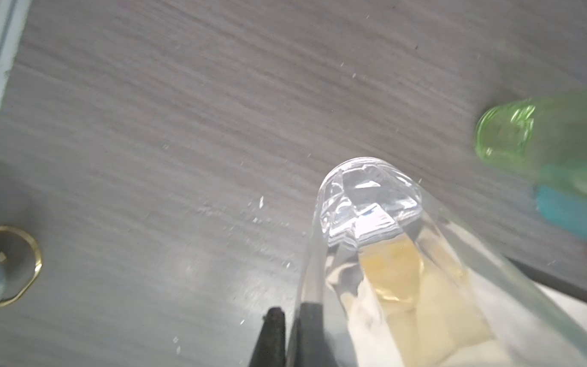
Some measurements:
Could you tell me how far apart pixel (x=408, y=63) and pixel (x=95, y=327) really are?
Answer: Around 386 mm
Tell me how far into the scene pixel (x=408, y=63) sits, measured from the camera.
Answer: Around 269 mm
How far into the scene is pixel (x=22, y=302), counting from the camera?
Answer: Around 275 mm
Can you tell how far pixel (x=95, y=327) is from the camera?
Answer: Around 287 mm
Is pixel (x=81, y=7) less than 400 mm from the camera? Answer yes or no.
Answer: Yes
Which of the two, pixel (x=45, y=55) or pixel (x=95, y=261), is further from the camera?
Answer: Pixel (x=95, y=261)
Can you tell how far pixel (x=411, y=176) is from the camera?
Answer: Around 290 mm
